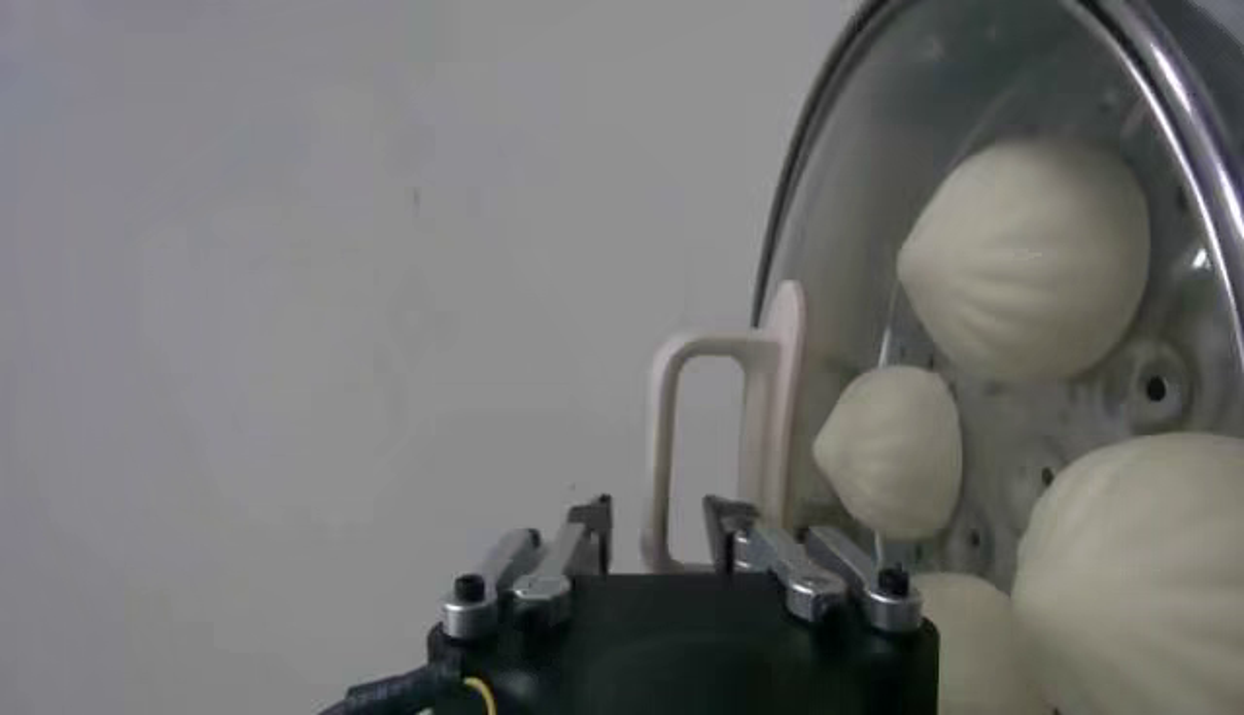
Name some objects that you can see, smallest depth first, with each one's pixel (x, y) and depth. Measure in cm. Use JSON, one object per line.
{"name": "white steamed bun", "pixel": [1029, 261], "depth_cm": 17.8}
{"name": "white steamed bun", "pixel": [891, 445], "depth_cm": 26.3}

